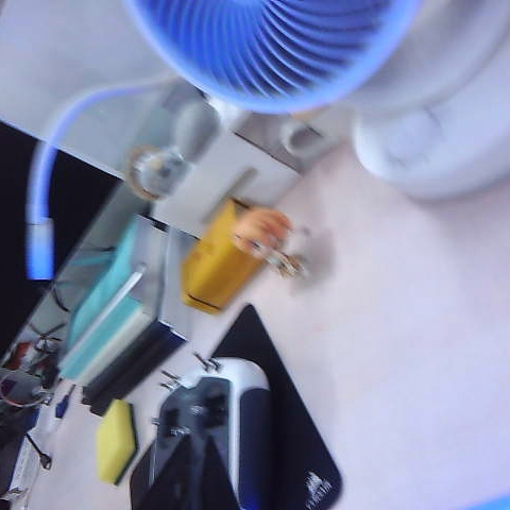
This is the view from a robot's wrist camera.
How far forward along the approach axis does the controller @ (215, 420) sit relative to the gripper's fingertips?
24.2 centimetres
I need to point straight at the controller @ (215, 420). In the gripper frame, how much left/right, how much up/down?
left: 2.1 centimetres; down: 28.8 centimetres
